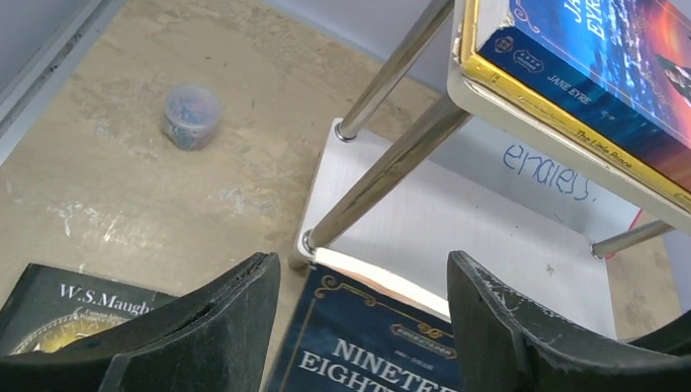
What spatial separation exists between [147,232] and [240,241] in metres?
0.096

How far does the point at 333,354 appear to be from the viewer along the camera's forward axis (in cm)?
25.8

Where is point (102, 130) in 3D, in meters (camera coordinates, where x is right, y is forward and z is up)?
(-0.268, 0.504, 0.073)

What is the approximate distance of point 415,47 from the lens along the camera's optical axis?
0.415 meters

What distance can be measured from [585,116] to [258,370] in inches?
8.58

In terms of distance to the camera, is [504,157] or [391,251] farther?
[504,157]

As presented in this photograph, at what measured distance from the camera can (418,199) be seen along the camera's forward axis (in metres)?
0.566

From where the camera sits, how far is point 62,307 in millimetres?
403

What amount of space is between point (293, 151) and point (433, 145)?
329mm

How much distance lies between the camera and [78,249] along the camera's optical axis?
444 mm

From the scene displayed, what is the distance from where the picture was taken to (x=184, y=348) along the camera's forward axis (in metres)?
0.081

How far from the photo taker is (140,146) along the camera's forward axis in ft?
1.684

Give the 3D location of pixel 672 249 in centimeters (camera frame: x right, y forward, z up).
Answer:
(73.3, 90.7, -12.1)

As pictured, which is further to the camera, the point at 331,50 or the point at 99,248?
the point at 331,50

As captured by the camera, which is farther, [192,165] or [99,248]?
[192,165]

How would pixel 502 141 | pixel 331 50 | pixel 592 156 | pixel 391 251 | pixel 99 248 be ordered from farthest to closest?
pixel 331 50 > pixel 502 141 > pixel 391 251 > pixel 99 248 > pixel 592 156

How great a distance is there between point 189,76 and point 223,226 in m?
0.212

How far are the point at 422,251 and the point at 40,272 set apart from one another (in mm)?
385

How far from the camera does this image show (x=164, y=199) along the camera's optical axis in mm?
499

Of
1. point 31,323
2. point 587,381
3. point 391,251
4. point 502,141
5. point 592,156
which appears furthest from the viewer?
point 502,141

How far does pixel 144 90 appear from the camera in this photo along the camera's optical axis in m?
0.546

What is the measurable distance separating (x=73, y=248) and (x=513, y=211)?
54.9 cm

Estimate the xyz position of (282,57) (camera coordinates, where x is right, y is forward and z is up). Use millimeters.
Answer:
(-93, 664, 210)
